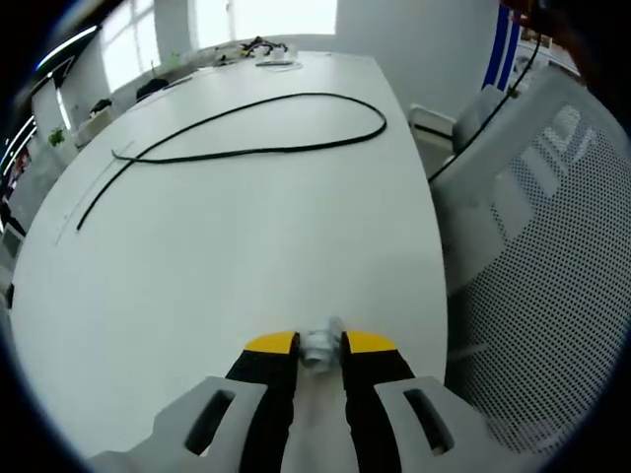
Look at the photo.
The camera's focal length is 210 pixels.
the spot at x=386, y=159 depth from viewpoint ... 0.231 m
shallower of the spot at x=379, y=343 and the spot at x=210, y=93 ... The spot at x=379, y=343
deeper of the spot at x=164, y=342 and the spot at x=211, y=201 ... The spot at x=211, y=201
